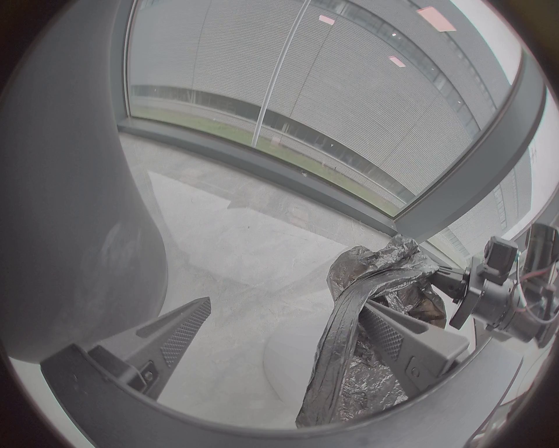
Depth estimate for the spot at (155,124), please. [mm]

approximately 420mm

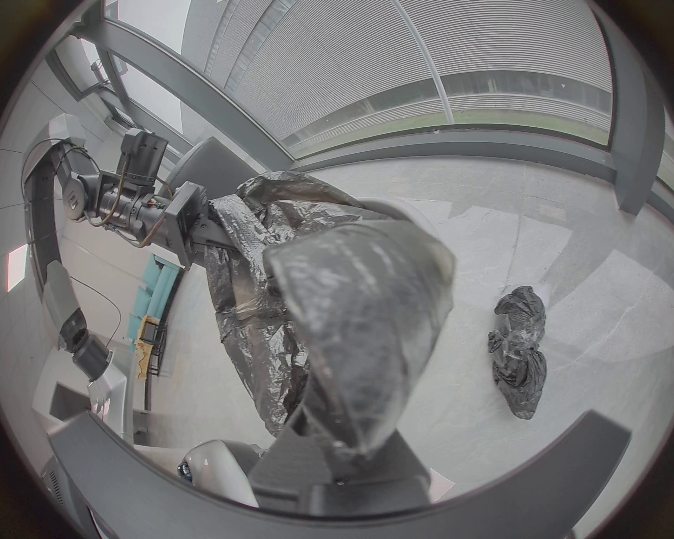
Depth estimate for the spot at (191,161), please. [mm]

approximately 284mm

